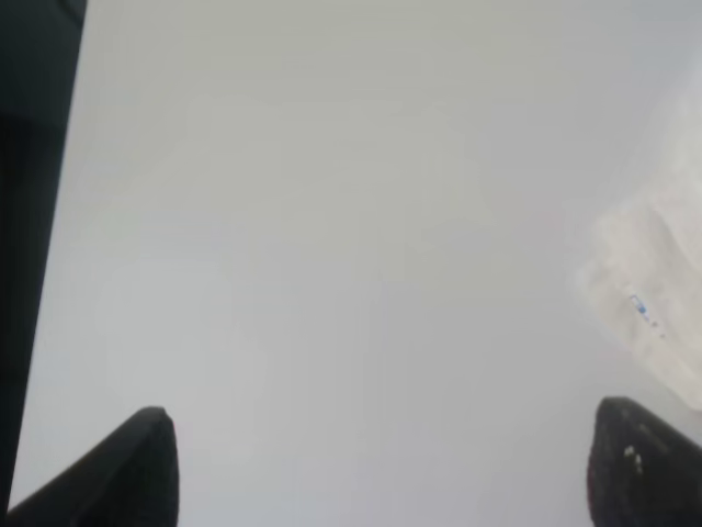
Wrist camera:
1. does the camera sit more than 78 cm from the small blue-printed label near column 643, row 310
Nope.
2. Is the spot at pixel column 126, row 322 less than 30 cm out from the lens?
Nope.
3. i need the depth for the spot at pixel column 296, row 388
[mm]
396 mm or so.
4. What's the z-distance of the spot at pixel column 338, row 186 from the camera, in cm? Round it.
Roughly 43 cm from the viewpoint.
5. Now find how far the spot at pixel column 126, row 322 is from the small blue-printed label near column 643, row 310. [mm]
About 310 mm, straight-line.
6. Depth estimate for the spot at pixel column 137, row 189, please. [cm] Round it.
It's about 45 cm away.
